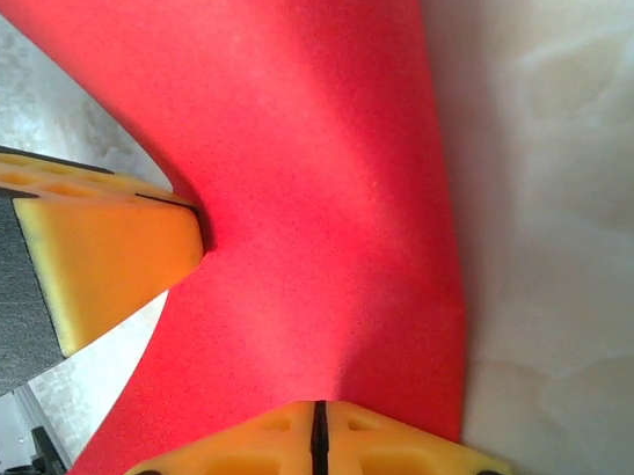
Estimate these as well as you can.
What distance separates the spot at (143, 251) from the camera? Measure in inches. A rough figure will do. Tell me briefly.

4 in.

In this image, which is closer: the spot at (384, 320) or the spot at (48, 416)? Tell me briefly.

That would be the spot at (384, 320).

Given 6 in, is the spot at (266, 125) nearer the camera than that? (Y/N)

Y.

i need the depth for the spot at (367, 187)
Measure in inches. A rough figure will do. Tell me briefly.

It's roughly 3 in from the lens.

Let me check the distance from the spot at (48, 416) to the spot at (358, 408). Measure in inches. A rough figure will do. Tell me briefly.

Best guess: 18 in.

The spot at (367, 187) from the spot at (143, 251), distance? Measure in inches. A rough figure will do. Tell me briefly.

2 in

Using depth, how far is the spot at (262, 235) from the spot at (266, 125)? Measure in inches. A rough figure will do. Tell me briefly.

~1 in

